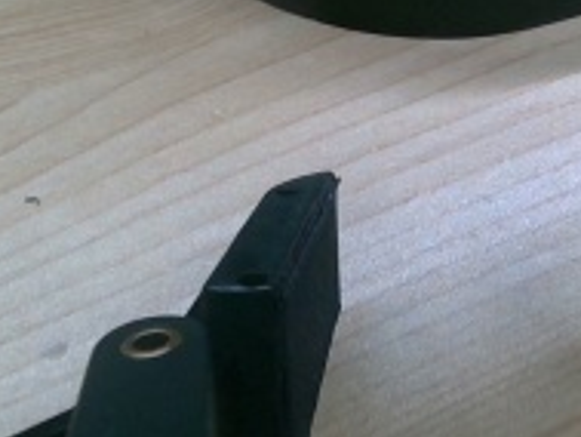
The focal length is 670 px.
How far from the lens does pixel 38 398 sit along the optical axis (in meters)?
0.12

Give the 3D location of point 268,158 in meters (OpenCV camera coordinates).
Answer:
(-0.004, -0.012, 0.135)

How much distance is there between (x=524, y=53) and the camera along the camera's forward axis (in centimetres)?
14.0

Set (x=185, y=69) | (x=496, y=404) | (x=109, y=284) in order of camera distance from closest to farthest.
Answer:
(x=496, y=404) < (x=109, y=284) < (x=185, y=69)

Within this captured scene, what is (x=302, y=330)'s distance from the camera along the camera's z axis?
0.267ft

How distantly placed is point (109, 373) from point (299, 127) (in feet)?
0.26

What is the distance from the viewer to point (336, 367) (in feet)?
0.37

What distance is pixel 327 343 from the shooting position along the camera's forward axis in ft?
0.37

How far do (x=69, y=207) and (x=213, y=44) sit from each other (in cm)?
4.6

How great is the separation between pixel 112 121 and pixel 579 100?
97mm

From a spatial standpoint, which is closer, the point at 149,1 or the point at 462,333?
the point at 462,333

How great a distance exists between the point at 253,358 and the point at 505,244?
0.06m

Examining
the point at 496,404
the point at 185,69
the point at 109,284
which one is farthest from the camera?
the point at 185,69

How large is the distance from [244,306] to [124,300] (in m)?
0.06

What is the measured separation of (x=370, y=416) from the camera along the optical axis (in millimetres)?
109

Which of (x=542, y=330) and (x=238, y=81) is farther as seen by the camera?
(x=238, y=81)

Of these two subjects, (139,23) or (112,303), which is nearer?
(112,303)

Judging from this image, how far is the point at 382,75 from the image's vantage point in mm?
141

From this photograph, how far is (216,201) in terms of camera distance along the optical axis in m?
0.13

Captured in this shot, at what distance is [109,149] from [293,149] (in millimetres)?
36

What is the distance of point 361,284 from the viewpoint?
0.395 ft

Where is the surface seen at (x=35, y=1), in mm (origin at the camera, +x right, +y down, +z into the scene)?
(-56, -49, 162)

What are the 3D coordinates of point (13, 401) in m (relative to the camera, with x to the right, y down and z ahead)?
(-0.044, 0.029, 0.119)
